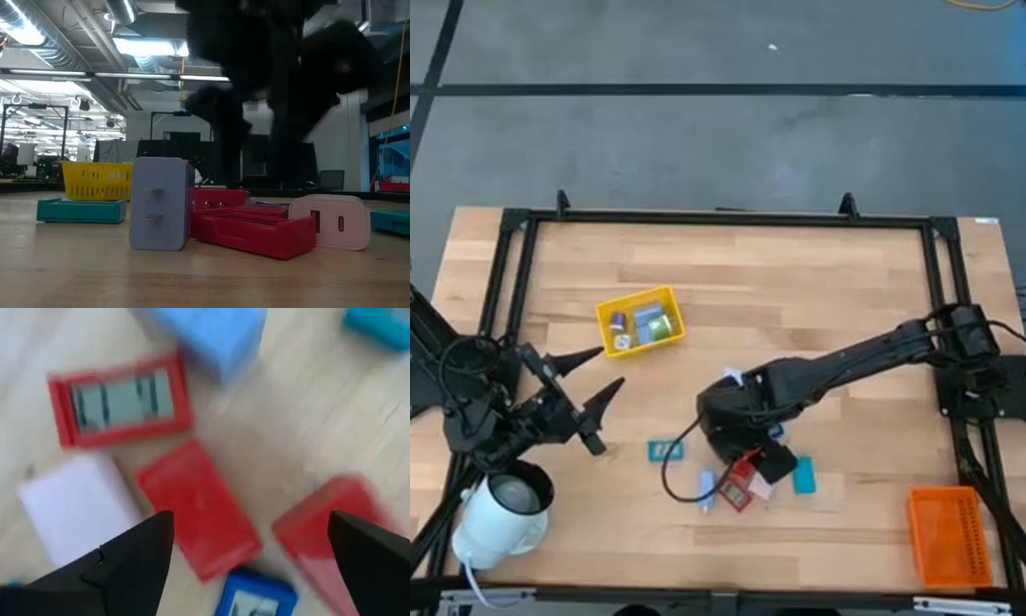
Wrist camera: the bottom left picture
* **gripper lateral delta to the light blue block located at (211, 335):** Left: 1.6 centimeters.
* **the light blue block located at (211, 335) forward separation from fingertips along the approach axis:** 1.7 centimeters.
